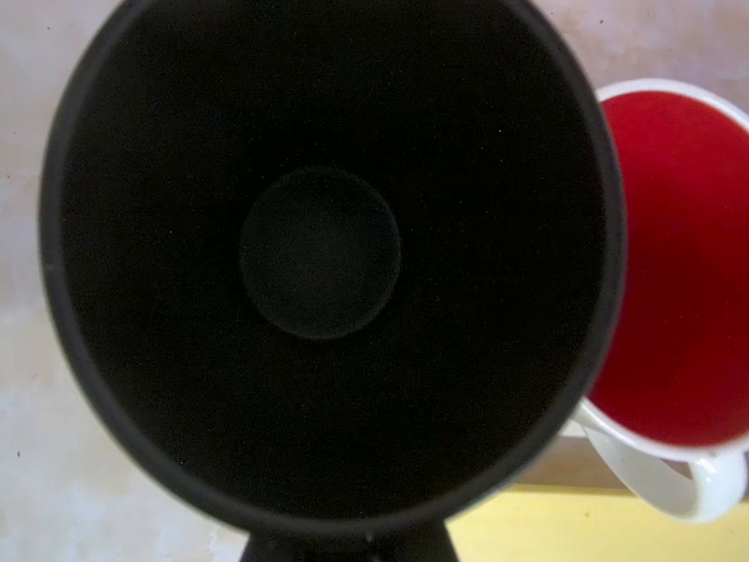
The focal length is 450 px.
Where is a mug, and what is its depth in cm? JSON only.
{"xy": [718, 205], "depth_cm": 12.4}
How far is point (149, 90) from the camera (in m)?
0.080
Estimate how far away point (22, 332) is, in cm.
16.1
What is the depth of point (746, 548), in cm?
17.9
